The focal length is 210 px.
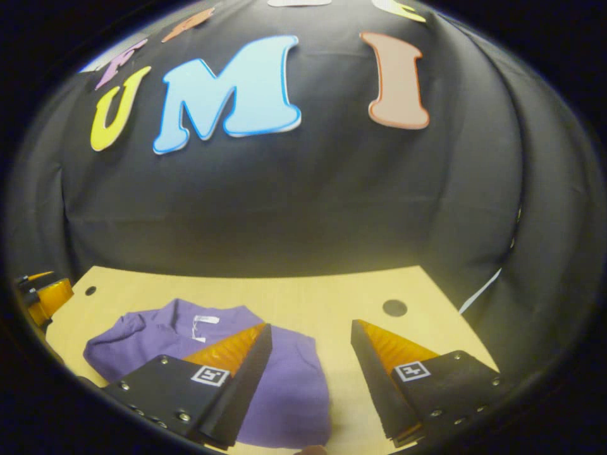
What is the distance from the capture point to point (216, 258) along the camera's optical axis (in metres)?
0.451

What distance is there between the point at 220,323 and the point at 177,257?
0.249 m

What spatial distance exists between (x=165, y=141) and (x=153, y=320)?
414mm

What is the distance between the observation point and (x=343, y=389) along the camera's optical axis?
187 mm

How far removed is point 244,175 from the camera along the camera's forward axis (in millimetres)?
379

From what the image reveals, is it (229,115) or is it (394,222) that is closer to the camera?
(229,115)

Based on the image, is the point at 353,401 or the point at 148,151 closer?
the point at 353,401

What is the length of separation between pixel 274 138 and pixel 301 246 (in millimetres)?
250

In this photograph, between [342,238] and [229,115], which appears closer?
[229,115]

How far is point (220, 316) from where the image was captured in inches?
12.57

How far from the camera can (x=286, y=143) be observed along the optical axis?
35.4 centimetres

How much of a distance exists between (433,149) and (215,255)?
0.550 meters

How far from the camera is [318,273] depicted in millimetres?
464

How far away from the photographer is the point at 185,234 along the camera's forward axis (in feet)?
1.402

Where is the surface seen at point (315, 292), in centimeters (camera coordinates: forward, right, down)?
(40.2, 2.4, 14.9)

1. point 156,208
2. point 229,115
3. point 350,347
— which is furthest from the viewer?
point 156,208

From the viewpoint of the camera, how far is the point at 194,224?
0.418 m

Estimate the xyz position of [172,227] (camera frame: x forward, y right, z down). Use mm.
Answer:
(420, -305, -7)

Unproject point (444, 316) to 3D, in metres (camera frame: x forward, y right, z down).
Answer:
(0.285, 0.261, 0.178)

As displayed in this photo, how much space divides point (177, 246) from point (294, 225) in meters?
0.293

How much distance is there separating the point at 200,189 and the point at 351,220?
1.044 ft

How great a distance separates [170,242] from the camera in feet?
1.432

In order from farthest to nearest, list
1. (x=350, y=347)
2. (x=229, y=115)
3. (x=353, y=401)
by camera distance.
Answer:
(x=229, y=115), (x=350, y=347), (x=353, y=401)
